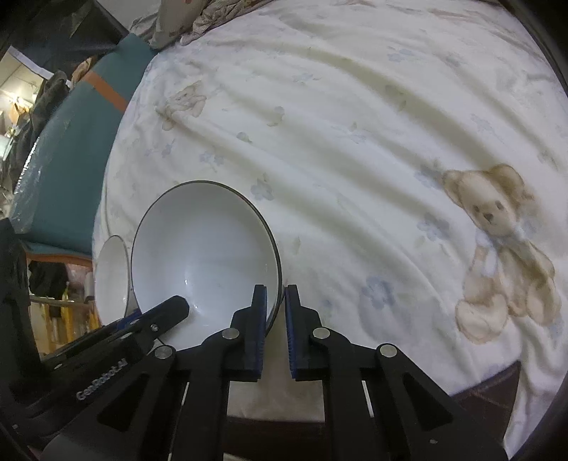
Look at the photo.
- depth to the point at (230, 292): 5.8 in
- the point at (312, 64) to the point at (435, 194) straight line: 7.0 in
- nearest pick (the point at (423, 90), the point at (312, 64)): the point at (423, 90)
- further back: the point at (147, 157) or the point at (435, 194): the point at (147, 157)
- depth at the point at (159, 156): 9.9 in
